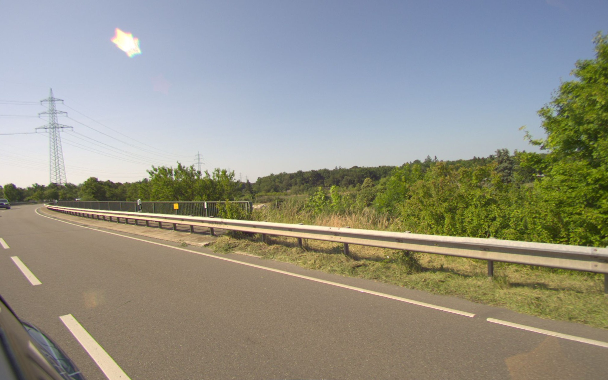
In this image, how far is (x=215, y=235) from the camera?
10.5 meters

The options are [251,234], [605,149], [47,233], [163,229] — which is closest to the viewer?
[605,149]

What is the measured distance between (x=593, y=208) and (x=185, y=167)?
29.5m

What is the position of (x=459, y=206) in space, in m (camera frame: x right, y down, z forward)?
(4.15, 0.46, 8.18)

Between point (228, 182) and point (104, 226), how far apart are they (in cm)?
1563

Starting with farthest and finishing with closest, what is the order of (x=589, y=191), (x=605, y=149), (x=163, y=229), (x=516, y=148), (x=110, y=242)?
(x=163, y=229) > (x=110, y=242) > (x=516, y=148) > (x=589, y=191) > (x=605, y=149)

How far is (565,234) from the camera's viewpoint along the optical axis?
20.4 feet

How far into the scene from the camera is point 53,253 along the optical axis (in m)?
8.53

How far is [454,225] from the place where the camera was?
757 cm

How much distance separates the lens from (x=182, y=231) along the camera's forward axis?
1199 centimetres

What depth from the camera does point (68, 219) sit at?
2289 cm

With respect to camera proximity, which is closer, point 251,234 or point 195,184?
point 251,234

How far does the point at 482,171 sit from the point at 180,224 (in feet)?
30.8

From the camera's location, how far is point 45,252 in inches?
340

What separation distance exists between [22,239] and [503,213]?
15.9 meters

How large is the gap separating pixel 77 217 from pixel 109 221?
7.91 meters

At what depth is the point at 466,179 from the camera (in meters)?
8.69

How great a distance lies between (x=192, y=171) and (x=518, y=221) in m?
27.4

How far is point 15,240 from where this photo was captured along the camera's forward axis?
38.2ft

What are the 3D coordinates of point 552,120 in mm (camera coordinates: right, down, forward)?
(6375, -1674, 7943)

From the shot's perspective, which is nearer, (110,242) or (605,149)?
(605,149)

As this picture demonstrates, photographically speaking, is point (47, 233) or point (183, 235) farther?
point (47, 233)

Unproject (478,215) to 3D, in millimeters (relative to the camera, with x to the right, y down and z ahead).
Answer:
(4470, 645, 7854)
